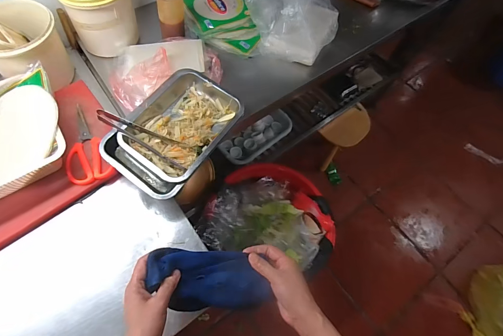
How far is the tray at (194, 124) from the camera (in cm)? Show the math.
Opposite edges: (215, 83), (143, 166)
Physical span ≈ 25.4 cm
Span in pixels = √((215 − 143)² + (166 − 83)²) = 110 px
Focal length ≈ 290 px
Distance from the camera = focal length × physical span / span in pixels = 290 × 25.4 / 110 = 67.0 cm
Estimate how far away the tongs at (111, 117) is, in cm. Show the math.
Opposite edges: (97, 110), (193, 149)
Physical span ≈ 22.5 cm
Span in pixels = √((193 − 97)² + (149 − 110)²) = 104 px
Distance from the camera = focal length × physical span / span in pixels = 290 × 22.5 / 104 = 62.7 cm
